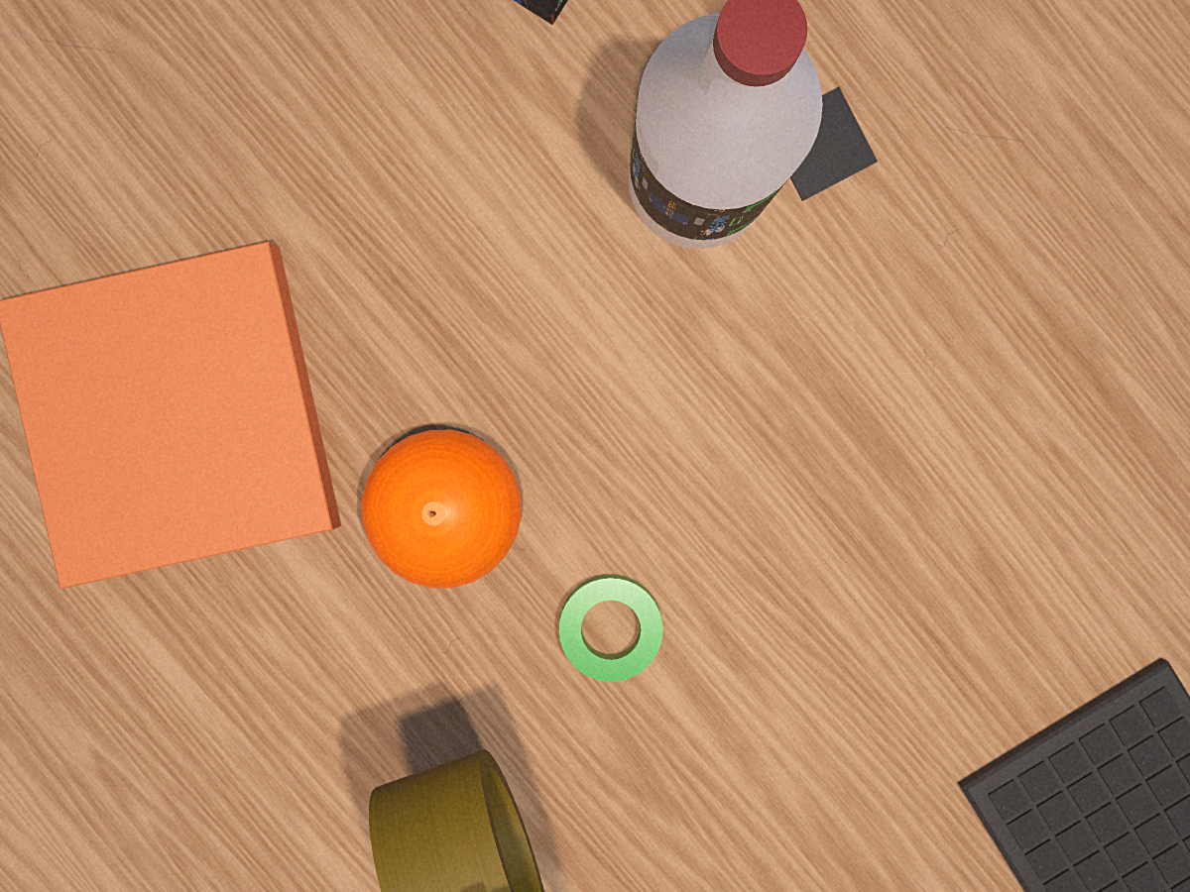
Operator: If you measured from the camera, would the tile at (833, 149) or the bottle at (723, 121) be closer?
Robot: the bottle
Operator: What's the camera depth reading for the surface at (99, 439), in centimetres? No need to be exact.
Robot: approx. 75cm
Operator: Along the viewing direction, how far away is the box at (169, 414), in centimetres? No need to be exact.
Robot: approx. 75cm
